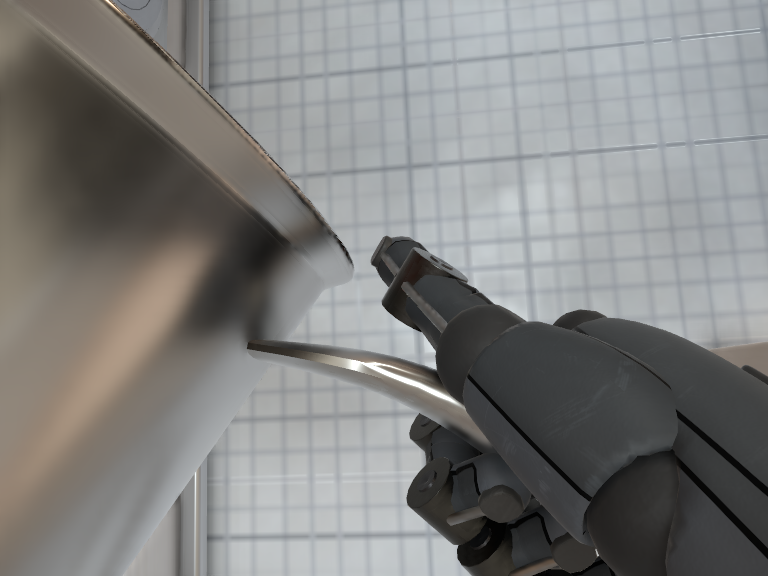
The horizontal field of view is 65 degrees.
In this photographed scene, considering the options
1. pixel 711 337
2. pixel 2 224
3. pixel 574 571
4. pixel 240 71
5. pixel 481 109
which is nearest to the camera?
pixel 2 224

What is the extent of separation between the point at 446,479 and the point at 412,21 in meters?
0.653

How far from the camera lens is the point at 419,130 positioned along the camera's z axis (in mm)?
652

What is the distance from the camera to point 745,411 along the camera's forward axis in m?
0.072

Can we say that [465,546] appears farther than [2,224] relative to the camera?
Yes

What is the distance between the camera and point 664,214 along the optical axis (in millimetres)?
607

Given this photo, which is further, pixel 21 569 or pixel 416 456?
pixel 416 456

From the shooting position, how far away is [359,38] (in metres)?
0.678

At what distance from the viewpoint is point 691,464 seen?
0.228 ft

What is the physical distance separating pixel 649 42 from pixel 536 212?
0.221m

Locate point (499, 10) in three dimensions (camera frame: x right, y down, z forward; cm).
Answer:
(12.8, -30.7, 66.3)

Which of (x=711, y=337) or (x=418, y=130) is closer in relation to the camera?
(x=711, y=337)

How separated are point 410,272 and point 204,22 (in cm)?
66.7

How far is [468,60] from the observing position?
0.658 m

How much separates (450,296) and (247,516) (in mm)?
564

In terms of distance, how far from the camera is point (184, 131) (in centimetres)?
7.4

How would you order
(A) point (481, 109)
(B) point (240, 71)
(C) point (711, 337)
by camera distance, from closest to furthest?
(C) point (711, 337), (A) point (481, 109), (B) point (240, 71)

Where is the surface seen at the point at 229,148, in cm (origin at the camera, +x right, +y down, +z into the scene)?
(-2.0, -1.8, 7.7)

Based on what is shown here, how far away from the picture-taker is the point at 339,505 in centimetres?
60.0

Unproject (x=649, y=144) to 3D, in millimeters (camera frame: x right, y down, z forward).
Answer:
(274, -148, 620)

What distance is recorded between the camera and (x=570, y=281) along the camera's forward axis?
60.8cm

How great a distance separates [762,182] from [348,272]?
62.3 cm
